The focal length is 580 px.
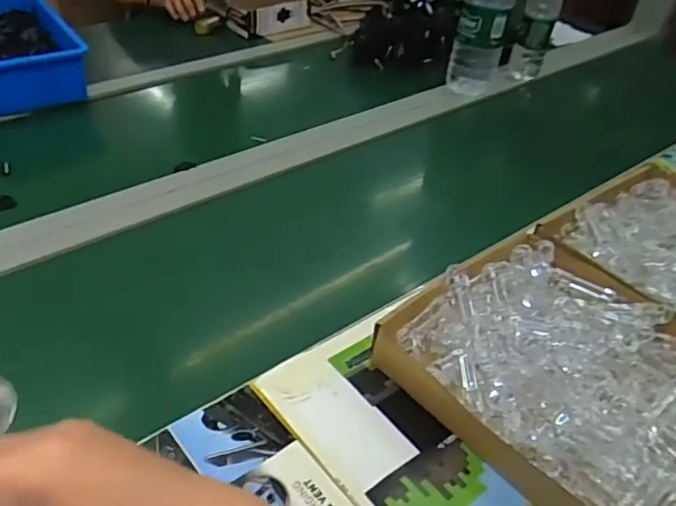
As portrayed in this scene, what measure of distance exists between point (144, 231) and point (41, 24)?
0.52 metres

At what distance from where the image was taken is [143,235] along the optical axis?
0.93 meters

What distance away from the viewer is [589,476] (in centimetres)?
47.4

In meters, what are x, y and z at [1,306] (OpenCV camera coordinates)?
(-0.518, 0.082, 0.854)

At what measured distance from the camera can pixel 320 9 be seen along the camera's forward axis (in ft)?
4.66

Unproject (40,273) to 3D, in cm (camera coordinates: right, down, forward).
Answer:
(-46.9, 3.2, 88.1)

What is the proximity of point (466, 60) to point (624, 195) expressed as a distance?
47.9cm

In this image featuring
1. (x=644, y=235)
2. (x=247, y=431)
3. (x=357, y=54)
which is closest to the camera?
(x=247, y=431)

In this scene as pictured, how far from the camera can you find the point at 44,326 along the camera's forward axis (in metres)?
0.90

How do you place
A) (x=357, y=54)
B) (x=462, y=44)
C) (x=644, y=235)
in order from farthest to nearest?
(x=357, y=54), (x=462, y=44), (x=644, y=235)

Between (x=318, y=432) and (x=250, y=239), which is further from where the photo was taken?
(x=250, y=239)

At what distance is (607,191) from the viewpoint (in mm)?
835

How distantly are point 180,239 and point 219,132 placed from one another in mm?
670

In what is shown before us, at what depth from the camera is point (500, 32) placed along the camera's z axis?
43.90 inches

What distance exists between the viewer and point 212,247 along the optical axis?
0.94 metres

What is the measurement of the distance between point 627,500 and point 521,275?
24.9 cm

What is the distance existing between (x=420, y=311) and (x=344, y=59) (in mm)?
830

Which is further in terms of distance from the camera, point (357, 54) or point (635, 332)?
point (357, 54)

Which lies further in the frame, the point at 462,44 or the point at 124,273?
the point at 462,44

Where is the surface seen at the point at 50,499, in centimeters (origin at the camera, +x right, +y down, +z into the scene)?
(-11.8, 10.1, 22.5)

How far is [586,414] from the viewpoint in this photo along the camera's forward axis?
501 mm

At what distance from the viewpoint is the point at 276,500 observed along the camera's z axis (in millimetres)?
478

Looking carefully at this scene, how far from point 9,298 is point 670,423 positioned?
872 millimetres
